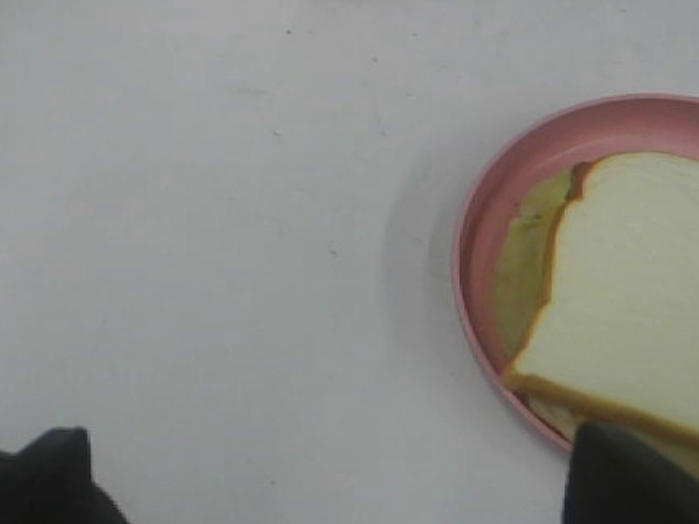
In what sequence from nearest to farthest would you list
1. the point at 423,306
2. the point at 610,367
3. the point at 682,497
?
1. the point at 682,497
2. the point at 610,367
3. the point at 423,306

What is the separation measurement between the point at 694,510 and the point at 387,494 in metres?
0.275

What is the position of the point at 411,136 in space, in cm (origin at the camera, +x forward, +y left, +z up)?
(44.8, -3.4, 6.9)

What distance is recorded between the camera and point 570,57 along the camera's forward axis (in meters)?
0.476

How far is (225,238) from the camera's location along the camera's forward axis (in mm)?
417

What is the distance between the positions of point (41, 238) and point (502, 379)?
243mm

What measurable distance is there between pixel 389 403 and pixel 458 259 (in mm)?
74

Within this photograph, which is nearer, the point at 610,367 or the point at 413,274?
the point at 610,367

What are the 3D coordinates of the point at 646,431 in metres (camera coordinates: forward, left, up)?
(0.341, -0.124, -0.071)

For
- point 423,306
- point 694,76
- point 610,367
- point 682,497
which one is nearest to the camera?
point 682,497

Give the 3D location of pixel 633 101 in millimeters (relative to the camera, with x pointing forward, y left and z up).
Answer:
(418, -144, 82)

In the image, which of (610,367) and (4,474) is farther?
(610,367)

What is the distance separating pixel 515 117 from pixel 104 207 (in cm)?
23.0

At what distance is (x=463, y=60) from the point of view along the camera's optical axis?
1.554ft

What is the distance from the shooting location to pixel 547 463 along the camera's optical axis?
0.363 metres

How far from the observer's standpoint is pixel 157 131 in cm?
44.9

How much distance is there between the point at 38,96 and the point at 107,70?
4.2 cm

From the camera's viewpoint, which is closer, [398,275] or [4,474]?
[4,474]

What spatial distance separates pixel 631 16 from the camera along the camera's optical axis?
1.608ft

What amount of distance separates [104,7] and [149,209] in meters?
0.150

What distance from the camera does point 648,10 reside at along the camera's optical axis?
49.3 cm

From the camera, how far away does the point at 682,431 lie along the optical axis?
0.330 meters

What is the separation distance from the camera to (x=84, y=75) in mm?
467
